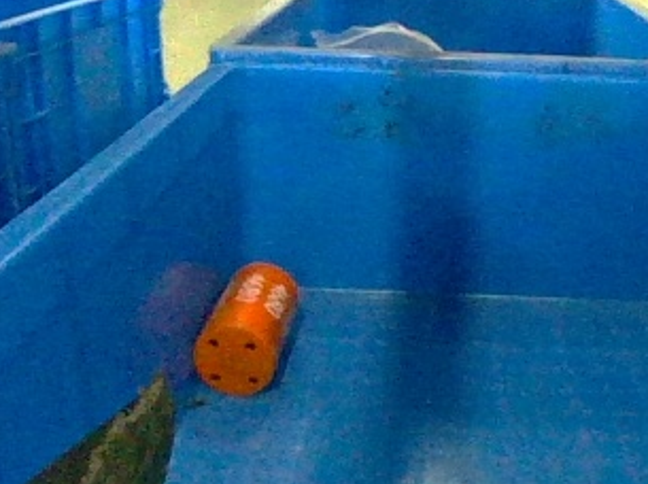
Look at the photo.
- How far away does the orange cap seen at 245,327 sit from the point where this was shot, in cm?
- 46.2 cm from the camera.
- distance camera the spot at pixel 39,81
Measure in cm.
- Somewhere near 71.3 cm.
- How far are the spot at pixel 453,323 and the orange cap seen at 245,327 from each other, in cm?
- The distance is about 14.9 cm.
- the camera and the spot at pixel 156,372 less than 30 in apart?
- Yes
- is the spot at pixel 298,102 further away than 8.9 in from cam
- Yes
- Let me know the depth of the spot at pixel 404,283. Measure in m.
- Estimated at 0.580 m.
